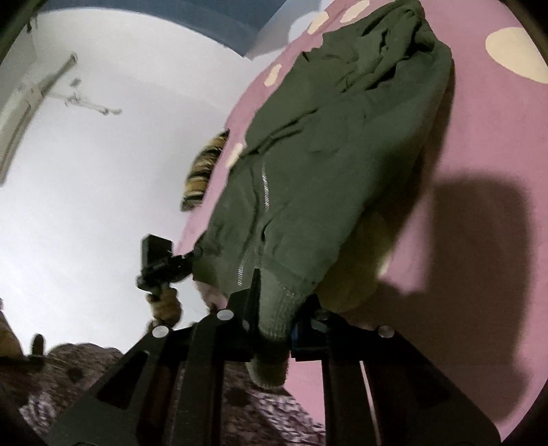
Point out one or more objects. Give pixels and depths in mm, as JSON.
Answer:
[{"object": "zipper", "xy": [265, 187], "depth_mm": 267}]

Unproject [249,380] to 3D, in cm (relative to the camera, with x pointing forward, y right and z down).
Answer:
(20.2, -3.0, 18.8)

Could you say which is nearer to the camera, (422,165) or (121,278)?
(422,165)

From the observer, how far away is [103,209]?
100.1cm

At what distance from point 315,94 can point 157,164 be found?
4.066 feet

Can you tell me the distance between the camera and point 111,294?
100.4 centimetres

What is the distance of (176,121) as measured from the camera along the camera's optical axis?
1232mm

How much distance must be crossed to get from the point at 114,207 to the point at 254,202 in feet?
4.043

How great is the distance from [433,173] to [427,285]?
7.5 cm

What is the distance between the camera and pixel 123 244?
1065mm

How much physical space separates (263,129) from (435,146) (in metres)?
0.324

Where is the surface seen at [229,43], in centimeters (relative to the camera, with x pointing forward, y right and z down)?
(75.5, -22.1, -89.2)

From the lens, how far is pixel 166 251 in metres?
0.447

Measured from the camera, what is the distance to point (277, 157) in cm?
26.4

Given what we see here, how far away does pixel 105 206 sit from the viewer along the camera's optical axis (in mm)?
1007

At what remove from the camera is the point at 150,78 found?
3.526ft

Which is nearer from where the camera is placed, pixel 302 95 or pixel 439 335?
pixel 439 335
